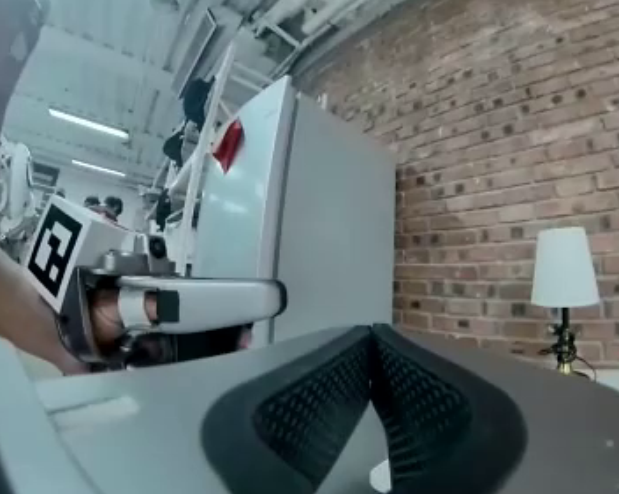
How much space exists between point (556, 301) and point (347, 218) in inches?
23.29

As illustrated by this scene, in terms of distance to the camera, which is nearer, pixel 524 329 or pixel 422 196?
pixel 524 329

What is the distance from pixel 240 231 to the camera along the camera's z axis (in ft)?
2.295

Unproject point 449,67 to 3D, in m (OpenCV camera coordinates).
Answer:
(0.558, -0.746, 0.843)

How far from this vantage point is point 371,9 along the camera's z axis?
3.972ft

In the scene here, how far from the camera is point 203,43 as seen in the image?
1.768m

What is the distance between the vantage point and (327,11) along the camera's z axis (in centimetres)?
122.2

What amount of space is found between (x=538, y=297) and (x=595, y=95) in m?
0.654

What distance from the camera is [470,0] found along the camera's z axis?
0.737 meters

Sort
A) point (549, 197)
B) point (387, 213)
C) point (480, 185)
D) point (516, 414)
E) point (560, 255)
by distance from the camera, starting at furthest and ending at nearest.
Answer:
point (387, 213) → point (480, 185) → point (549, 197) → point (560, 255) → point (516, 414)

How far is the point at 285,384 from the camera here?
0.076 m

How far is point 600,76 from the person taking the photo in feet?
1.268

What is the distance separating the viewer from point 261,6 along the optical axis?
1606mm

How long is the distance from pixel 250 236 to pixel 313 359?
22.90 inches

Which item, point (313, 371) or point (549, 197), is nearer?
point (313, 371)

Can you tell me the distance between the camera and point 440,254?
0.865 m

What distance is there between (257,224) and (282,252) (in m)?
0.088

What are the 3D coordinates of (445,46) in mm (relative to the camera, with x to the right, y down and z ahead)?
(565, -879, 854)

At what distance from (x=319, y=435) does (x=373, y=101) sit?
1.410 metres

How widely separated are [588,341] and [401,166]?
913mm

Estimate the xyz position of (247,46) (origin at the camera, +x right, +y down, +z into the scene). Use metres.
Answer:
(-0.556, -1.494, 1.726)

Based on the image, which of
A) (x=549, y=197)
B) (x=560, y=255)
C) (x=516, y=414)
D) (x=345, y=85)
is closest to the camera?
(x=516, y=414)

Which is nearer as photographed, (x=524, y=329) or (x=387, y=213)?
(x=524, y=329)
